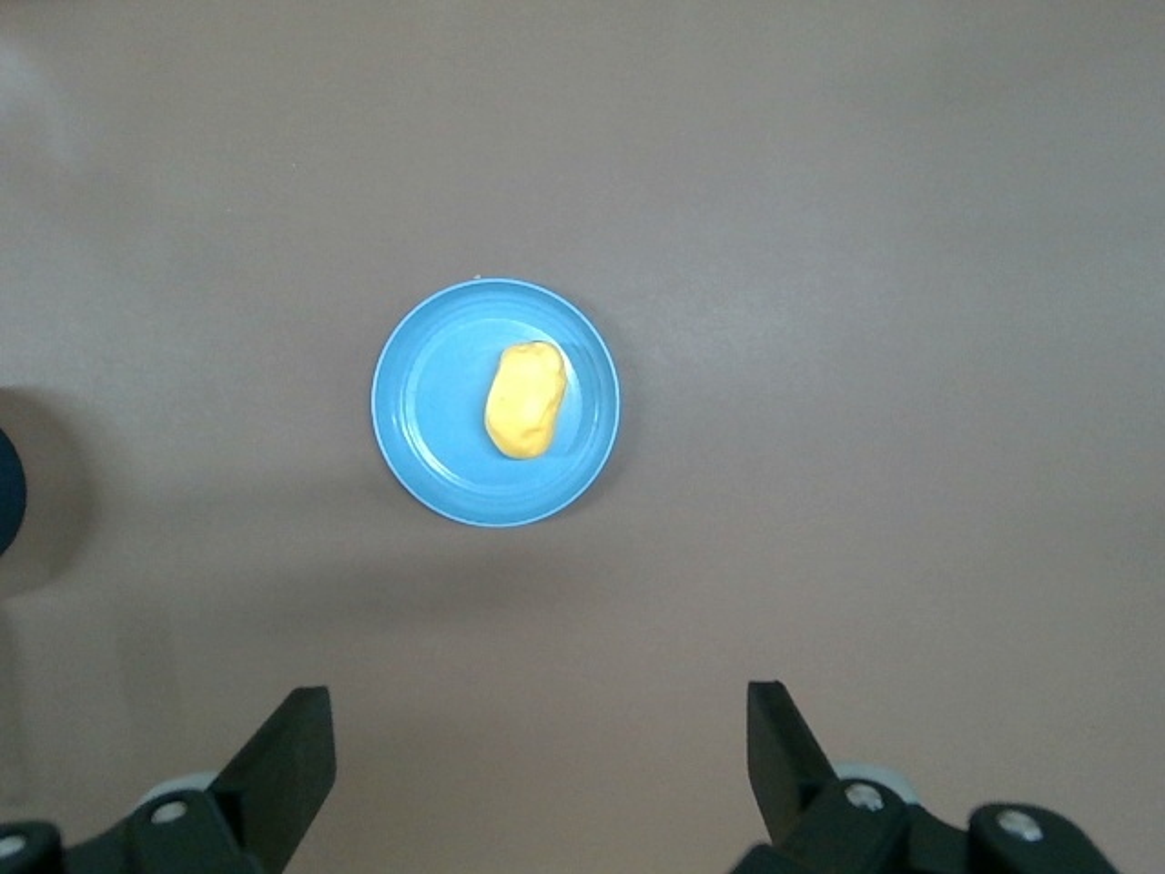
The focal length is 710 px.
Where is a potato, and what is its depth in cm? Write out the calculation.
Position in the image: (525, 399)
Edges: (510, 455), (541, 341)
Size in pixels = sqrt((541 - 510)**2 + (455 - 341)**2) = 118 px
True size ~ 9.4 cm
Distance from the camera = focal length * true size / size in pixels = 710 * 9.4 / 118 = 56.6 cm
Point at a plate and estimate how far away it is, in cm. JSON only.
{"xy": [428, 410], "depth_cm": 57.8}
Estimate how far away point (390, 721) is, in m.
0.604
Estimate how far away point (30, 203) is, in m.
0.568
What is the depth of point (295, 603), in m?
0.597
